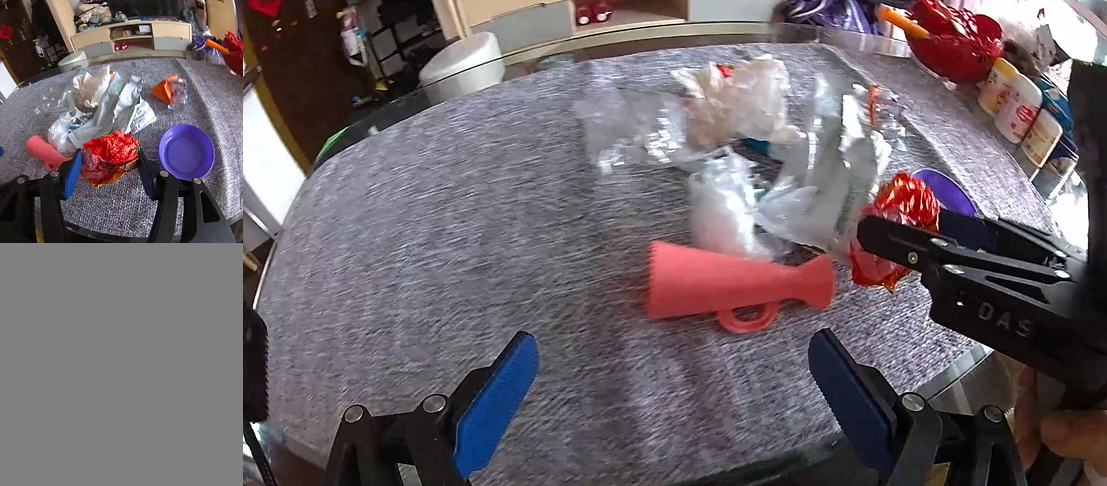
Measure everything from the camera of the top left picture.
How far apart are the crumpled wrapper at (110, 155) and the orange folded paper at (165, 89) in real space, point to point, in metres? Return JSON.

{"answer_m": 0.137}

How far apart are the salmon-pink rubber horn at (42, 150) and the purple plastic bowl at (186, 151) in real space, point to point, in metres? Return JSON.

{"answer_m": 0.199}

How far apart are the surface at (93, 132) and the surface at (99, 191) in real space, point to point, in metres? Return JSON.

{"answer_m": 0.082}

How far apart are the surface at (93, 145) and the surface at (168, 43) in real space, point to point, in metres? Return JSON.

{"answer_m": 1.479}

